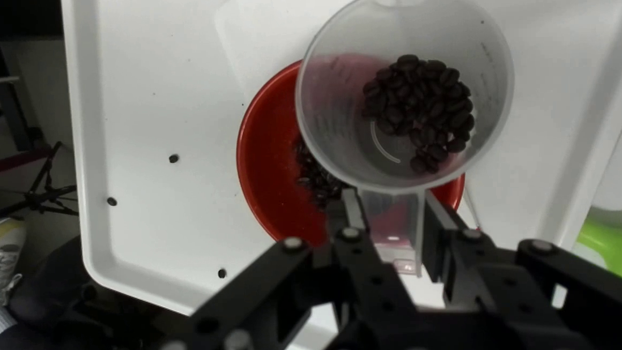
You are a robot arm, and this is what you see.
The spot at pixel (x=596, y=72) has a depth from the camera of 26.7 cm.
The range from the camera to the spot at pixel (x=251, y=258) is 41.1 cm.
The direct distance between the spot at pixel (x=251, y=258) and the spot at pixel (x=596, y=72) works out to 33.4 cm.
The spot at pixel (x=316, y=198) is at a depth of 33.9 cm.
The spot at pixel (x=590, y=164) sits 27.2 cm from the camera.
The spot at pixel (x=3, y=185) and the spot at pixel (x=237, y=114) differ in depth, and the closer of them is the spot at pixel (x=237, y=114).
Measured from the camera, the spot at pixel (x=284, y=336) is 11.4 cm away.
